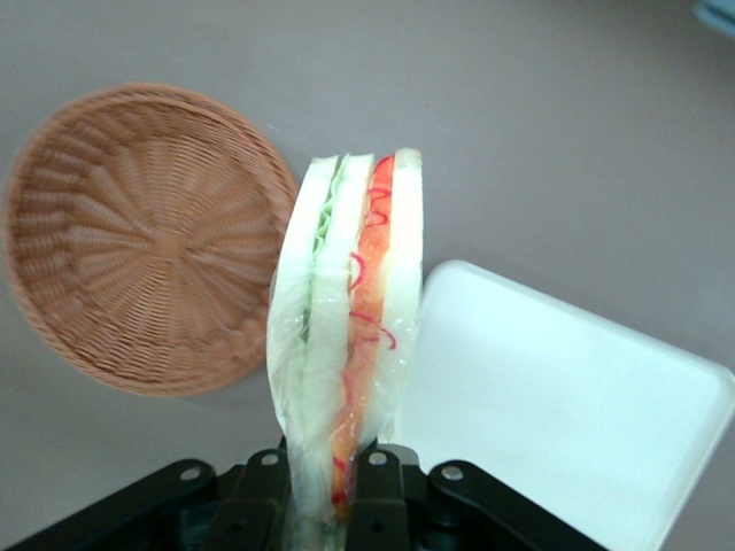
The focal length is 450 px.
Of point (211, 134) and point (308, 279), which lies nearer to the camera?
point (308, 279)
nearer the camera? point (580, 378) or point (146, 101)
point (146, 101)
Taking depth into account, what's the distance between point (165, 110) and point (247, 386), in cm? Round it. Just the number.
29
